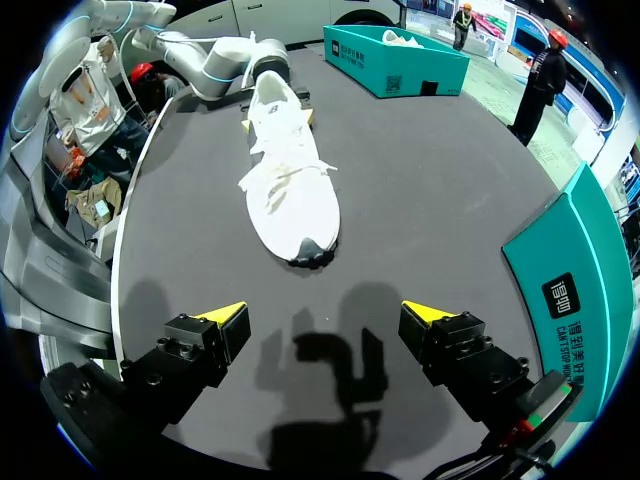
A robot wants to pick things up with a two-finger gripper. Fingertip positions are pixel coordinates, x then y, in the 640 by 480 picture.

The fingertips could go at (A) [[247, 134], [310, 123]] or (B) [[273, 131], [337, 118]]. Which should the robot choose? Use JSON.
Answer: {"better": "A", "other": "finger_hits_object"}

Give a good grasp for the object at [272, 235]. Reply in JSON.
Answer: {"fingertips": [[248, 162], [317, 140]]}

